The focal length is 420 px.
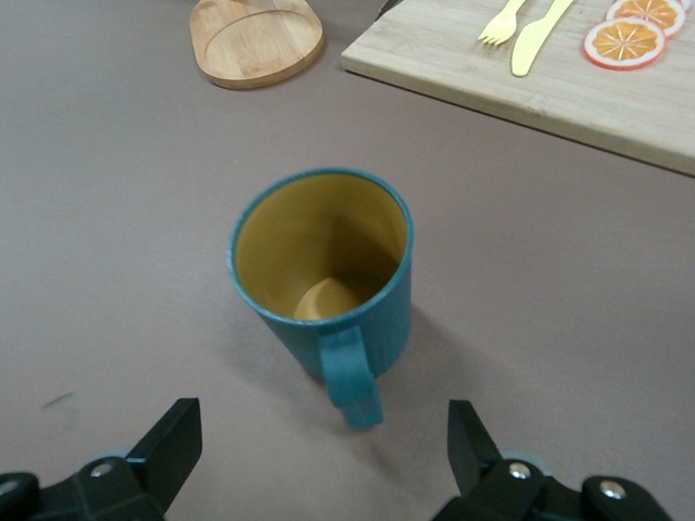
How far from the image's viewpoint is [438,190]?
31.5cm

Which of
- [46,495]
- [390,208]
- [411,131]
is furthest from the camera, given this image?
[411,131]

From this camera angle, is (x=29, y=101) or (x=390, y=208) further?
(x=29, y=101)

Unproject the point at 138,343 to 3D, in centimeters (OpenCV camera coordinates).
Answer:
(-14.3, 5.3, 28.1)

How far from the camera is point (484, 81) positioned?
0.348m

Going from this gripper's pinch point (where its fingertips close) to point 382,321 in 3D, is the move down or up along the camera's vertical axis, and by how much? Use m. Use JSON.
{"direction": "up", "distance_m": 0.037}

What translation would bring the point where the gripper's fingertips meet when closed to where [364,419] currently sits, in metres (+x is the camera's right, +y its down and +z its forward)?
(0.016, 0.008, 0.027)

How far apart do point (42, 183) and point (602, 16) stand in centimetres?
52.8

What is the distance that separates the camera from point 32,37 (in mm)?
549

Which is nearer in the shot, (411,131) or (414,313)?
(414,313)

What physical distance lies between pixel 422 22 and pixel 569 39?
0.440 feet

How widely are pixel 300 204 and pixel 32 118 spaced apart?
1.336 ft

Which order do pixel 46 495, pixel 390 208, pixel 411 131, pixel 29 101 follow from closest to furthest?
1. pixel 46 495
2. pixel 390 208
3. pixel 411 131
4. pixel 29 101

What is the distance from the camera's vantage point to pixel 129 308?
298 mm

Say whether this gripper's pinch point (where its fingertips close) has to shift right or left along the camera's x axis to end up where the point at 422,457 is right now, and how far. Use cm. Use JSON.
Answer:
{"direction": "right", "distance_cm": 4.8}

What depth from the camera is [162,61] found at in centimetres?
47.1

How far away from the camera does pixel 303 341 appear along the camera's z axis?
0.182m

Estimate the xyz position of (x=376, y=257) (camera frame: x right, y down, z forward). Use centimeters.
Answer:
(1.5, -0.4, 25.5)

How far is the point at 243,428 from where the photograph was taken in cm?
24.2

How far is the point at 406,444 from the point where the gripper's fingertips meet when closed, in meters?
0.080

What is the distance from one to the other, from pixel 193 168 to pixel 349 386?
0.277 m

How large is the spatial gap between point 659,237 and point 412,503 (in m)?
0.224

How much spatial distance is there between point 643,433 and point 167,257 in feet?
1.046

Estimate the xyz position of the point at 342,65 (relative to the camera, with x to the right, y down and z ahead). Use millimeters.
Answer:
(-8, -198, 416)

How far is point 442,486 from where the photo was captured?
212 mm

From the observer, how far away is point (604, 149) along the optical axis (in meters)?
0.311

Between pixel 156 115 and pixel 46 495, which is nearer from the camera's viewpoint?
pixel 46 495
